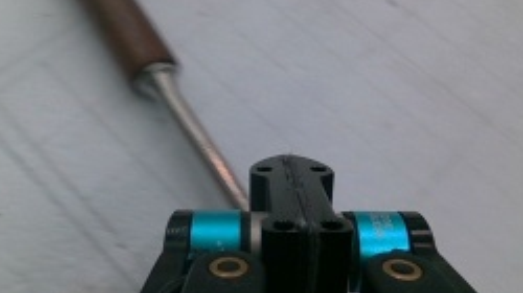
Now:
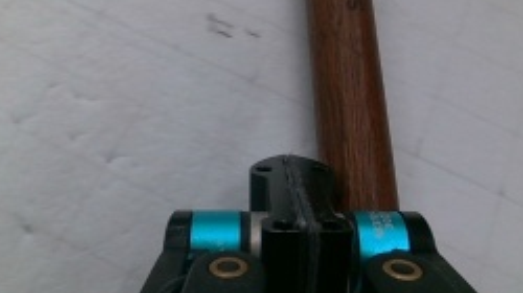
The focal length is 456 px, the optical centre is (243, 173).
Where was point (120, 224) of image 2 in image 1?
[444, 18]
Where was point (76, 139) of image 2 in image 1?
out of view
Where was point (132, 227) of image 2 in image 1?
[451, 21]
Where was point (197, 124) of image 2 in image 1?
out of view
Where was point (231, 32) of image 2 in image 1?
out of view
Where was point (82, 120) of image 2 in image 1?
out of view
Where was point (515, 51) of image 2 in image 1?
out of view
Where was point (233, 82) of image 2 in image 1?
out of view
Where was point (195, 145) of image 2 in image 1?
out of view
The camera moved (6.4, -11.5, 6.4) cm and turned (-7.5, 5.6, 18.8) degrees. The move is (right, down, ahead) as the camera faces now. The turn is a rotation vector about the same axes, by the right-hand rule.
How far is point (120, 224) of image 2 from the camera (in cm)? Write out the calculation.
In image 1: (444, 18)
Lens distortion: small
Without the rotation = (444, 18) rotated by (7.5, -5.6, -18.8) degrees = (333, -97)
Parallax in y = -97 - 224 = -321 px
Pixels from centre = -97 - 173 = -270 px
Depth = (focal length × move down - pixels from centre × move ahead) / parallax = (456 × (-11.5) - (-270) × 6.4) / (-321) = (-5244 - (-1728)) / (-321) = -3516 / (-321) = 11.0 cm
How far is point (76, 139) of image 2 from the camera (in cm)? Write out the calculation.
In image 1: out of view, so can't triangulate
Depth ≈ 11.4 cm
